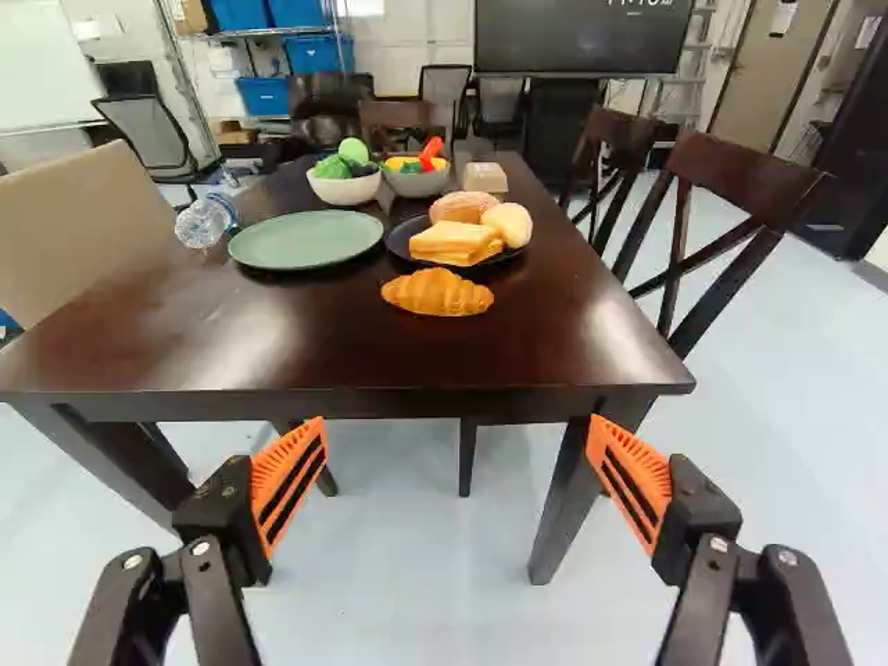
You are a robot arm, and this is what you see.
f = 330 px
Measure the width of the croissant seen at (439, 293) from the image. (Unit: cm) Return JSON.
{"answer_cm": 5.9}
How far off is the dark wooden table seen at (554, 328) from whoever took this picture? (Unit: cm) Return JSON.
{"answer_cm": 39.3}
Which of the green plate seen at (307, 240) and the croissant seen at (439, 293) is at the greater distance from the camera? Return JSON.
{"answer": "green plate"}
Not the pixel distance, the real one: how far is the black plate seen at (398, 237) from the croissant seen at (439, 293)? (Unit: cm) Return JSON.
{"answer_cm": 23.7}
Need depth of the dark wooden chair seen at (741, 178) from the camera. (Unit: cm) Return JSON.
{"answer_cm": 51.4}
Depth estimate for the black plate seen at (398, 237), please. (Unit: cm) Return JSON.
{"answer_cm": 58.0}
